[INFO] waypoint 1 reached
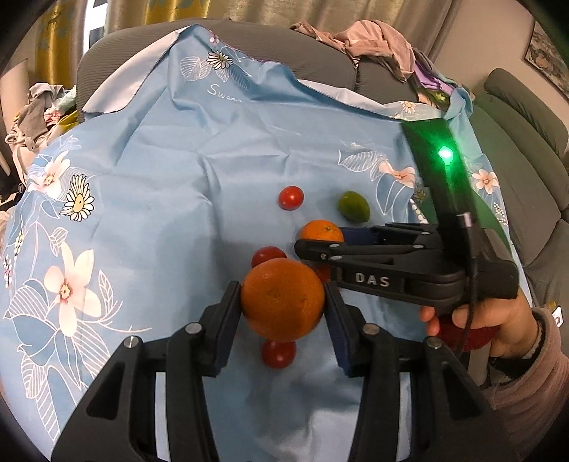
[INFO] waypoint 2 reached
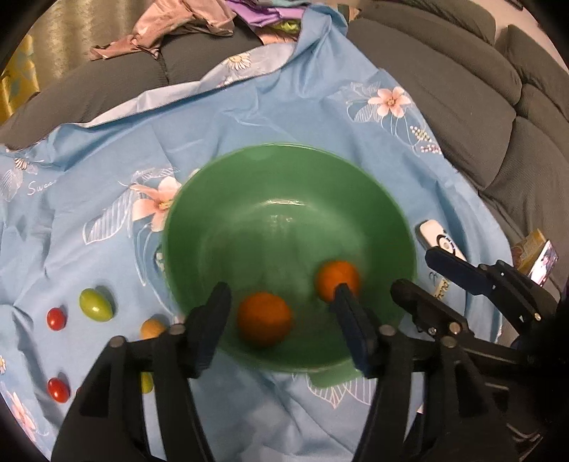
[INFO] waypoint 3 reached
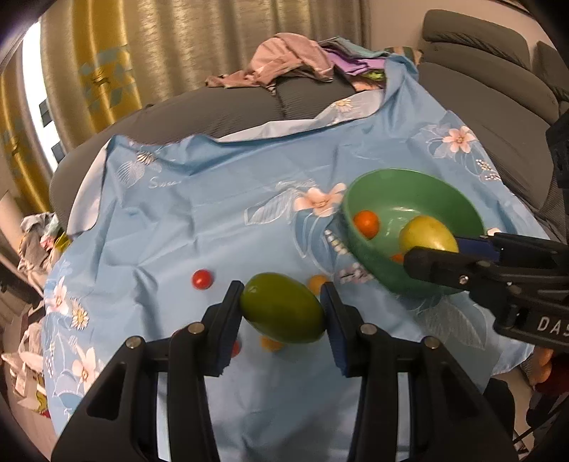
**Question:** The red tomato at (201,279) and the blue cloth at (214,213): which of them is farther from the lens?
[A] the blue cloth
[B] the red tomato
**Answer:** [A]

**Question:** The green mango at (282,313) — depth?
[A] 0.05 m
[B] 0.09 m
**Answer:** [B]

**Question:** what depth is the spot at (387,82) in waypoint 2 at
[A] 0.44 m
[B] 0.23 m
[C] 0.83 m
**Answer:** [A]

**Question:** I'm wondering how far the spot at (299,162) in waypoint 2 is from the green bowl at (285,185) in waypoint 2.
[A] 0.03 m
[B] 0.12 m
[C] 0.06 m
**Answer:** [A]

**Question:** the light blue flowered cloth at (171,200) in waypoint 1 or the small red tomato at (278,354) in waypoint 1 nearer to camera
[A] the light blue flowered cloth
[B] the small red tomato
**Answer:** [B]

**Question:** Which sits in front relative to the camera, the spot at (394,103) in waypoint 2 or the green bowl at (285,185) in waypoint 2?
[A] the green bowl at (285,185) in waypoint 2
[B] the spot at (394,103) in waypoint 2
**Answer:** [A]

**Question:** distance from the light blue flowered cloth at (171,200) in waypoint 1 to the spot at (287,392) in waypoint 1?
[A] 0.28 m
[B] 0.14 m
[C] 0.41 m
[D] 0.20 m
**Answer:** [D]

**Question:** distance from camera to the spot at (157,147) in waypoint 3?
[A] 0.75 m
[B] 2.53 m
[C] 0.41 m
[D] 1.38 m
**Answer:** [C]

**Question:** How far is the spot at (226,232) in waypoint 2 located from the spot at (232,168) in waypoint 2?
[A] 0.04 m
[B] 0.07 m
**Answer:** [B]

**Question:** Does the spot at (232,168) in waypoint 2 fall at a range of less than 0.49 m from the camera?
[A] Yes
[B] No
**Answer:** [A]

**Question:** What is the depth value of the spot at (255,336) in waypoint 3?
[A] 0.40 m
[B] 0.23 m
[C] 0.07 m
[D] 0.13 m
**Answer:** [B]

